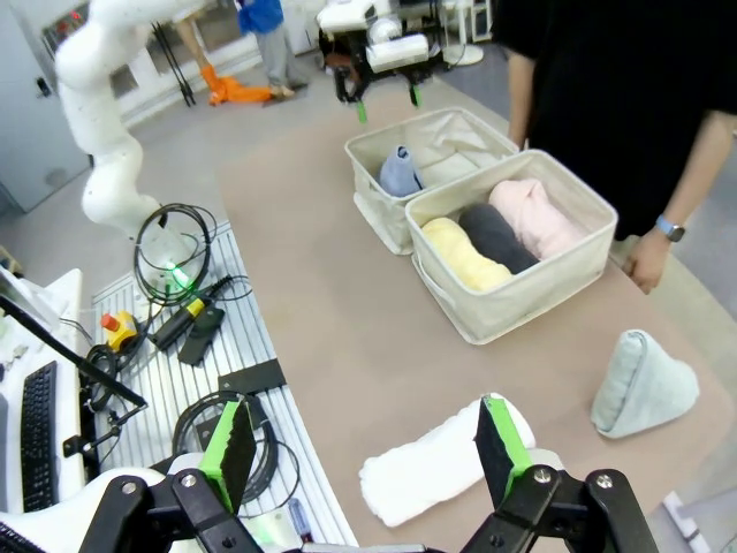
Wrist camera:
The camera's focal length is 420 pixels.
**Which has the larger distance to the camera, the white roll at (443, 460) or the control box at (190, 322)?**
The control box.

**Could you check if the surface at (333, 504) is closer to the camera than 100 cm?**
Yes.

**Camera distance of the surface at (638, 470)? Report lengths in cm. A rough figure will do.**
46 cm.

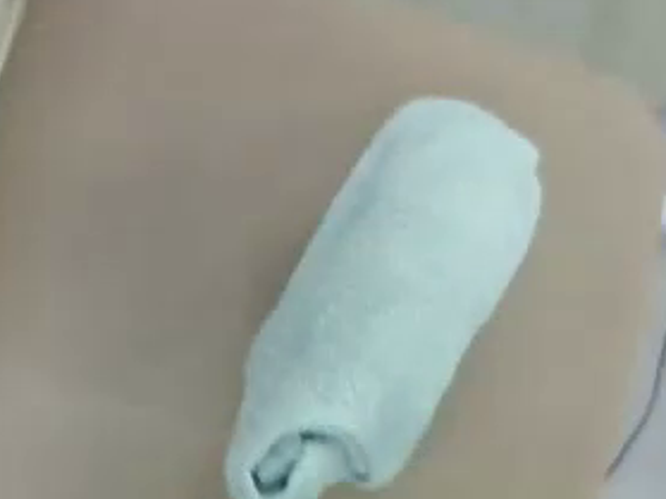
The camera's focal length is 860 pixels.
**Which has the larger distance to the camera, the surface at (454, 273) or the pale teal towel at (397, 309)?**
The surface at (454, 273).

**Could you check if the surface at (581, 414) is closer to the camera than 20 cm?**
No.

**Camera distance of the surface at (528, 65)? Report lengths in cm. A rough figure will do.**
45 cm.

